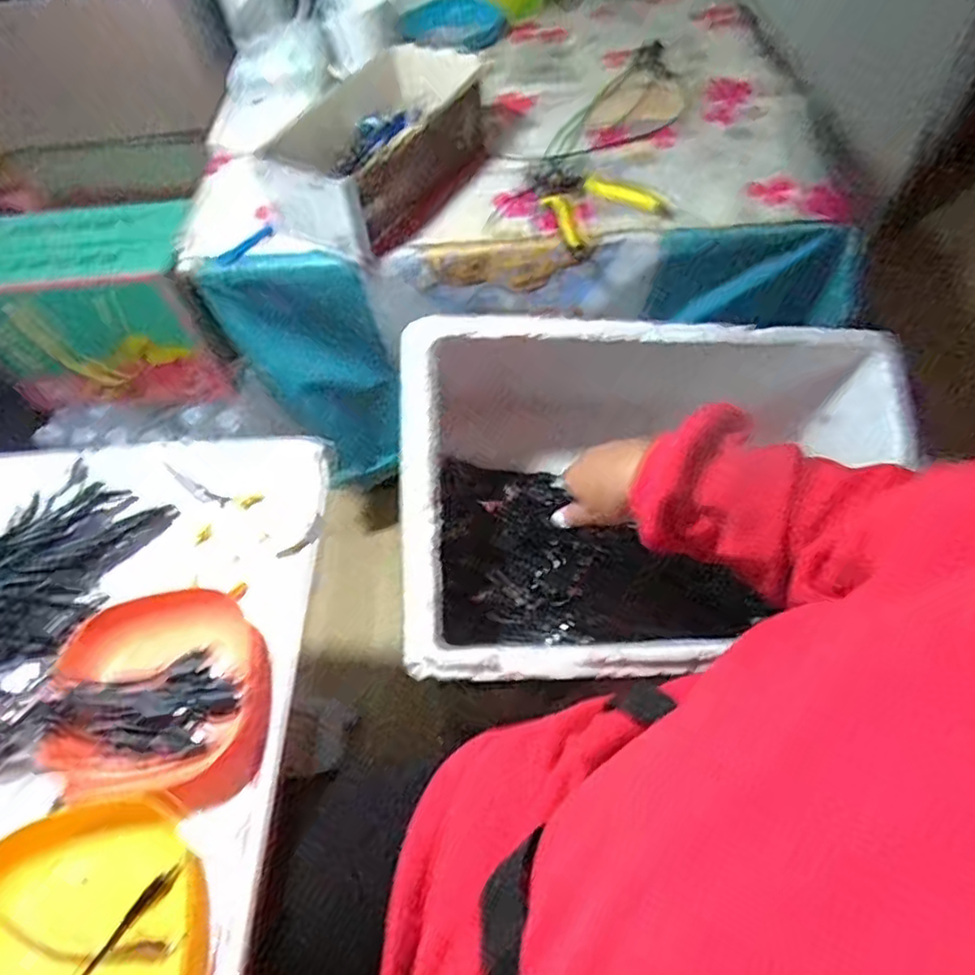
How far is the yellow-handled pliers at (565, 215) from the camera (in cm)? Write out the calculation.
Opposite edges: (561, 241), (663, 197)
True size across the view: about 12.2 cm
Apparent size = sqrt((663 - 561)^2 + (241 - 197)^2) = 111 px
Focal length: about 650 px
Distance = focal length * true size / apparent size = 650 * 12.2 / 111 = 71.4 cm
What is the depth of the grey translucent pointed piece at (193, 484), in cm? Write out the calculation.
Opposite edges: (164, 466), (228, 502)
True size across the view: about 6.4 cm
Apparent size = sqrt((228 - 164)^2 + (502 - 466)^2) = 73 px
Distance = focal length * true size / apparent size = 650 * 6.4 / 73 = 57.0 cm
